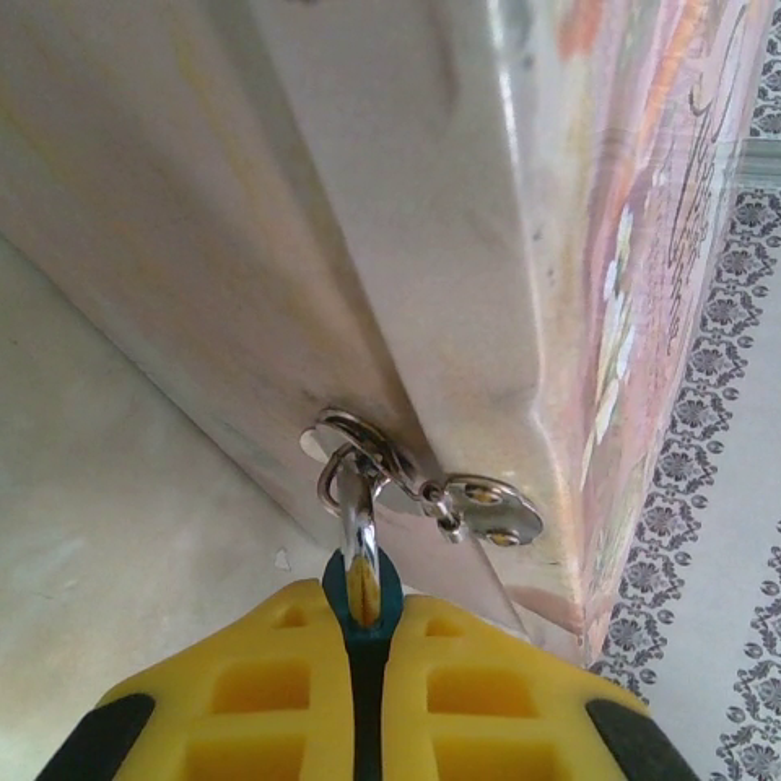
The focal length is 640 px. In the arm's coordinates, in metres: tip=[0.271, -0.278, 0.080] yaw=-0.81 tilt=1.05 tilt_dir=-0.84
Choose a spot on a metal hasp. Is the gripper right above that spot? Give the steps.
Metal hasp: at (488, 508)
Where the gripper would land: (80, 495)
Error right in the picture ~ 0.002 m
Error up in the picture ~ 0.027 m (measured parallel to the ground, though from here the point appears below the landing spot)
Picture right, in the arm's axes = (cos(yaw), sin(yaw)) = (cos(-0.81), sin(-0.81)) = (0.689, -0.724)
Picture up, in the arm's axes = (-sin(yaw), cos(yaw)) = (0.724, 0.689)
Move = error right * picture right + error up * picture up = 0.002 * (0.689, -0.724) + 0.027 * (0.724, 0.689) = (0.021, 0.017) m
Goal = tip + move = (0.271, -0.278) + (0.021, 0.017) = (0.292, -0.261) m
Distance to move = sqrt(0.021**2 + 0.017**2) = 0.027 m
Lined up (within 0.02 m)? 0.027 >= 0.02, so no
